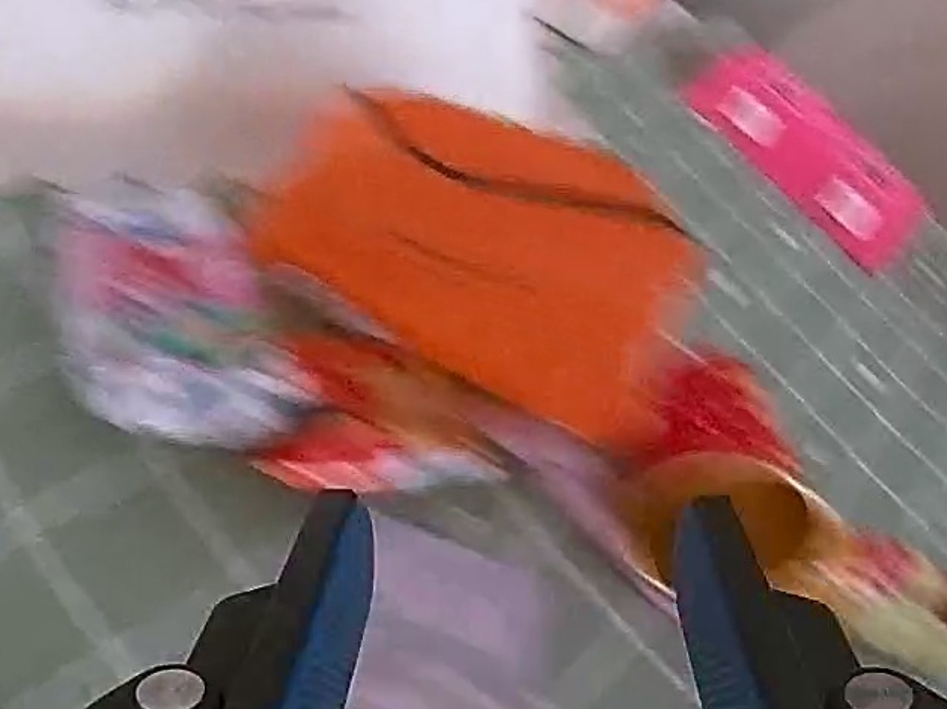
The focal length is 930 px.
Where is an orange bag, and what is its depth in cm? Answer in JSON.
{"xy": [527, 264], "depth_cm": 31.0}
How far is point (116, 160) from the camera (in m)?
0.330
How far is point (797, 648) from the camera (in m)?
0.087
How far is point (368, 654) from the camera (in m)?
0.258
